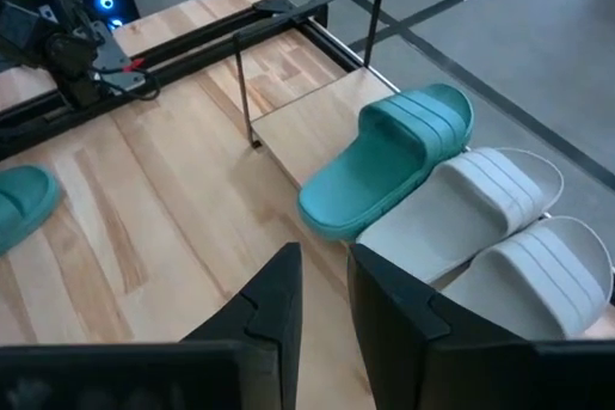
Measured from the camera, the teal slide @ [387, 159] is 45 centimeters away.
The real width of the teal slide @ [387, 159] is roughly 10 centimeters.
